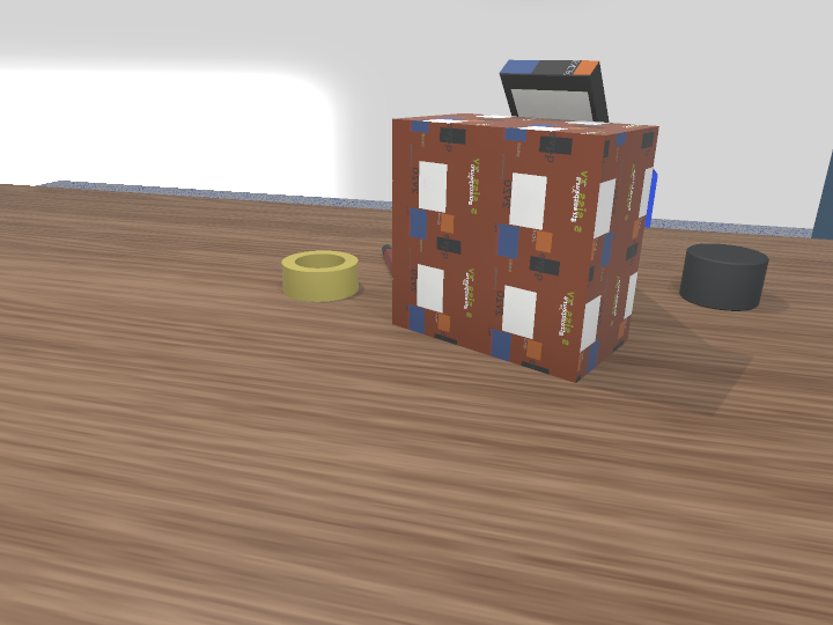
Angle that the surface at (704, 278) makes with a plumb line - 0 degrees
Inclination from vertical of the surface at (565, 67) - 54 degrees
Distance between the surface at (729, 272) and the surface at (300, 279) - 0.26 metres
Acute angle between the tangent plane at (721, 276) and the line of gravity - 0 degrees
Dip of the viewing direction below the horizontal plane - 21 degrees
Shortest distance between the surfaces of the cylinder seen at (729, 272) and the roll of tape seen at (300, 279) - 0.21 metres
